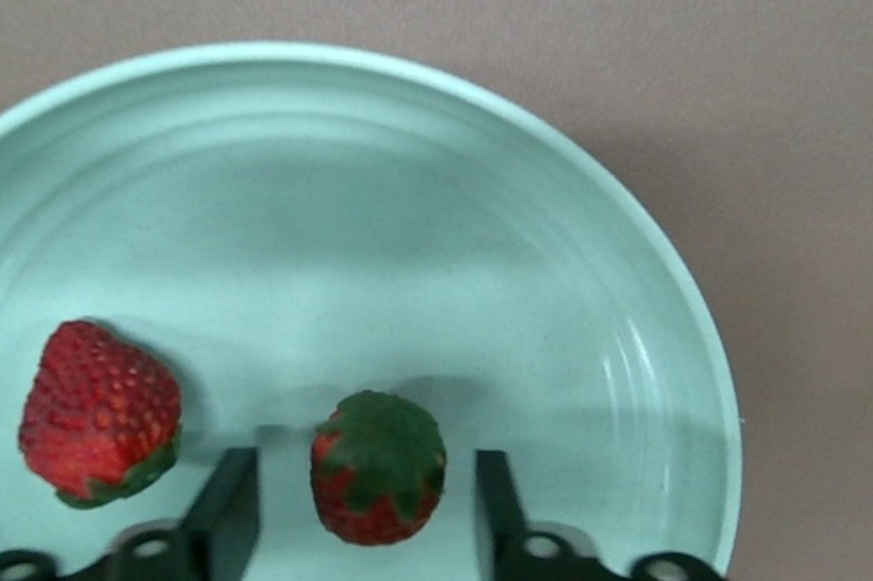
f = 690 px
1. Lateral shift needed to align the end effector with the strawberry at 100,426 (mm)?
left: 51
2. What lateral offset do the fingertips have to make up to be aligned with the pale mint-green plate at 318,221 (mm)?
left: 10
3. What's the camera depth reading for the strawberry at 100,426 (mm)?
138
4. Which one, up or down in the camera frame, makes the tool point straight at the pale mint-green plate at 318,221?
up
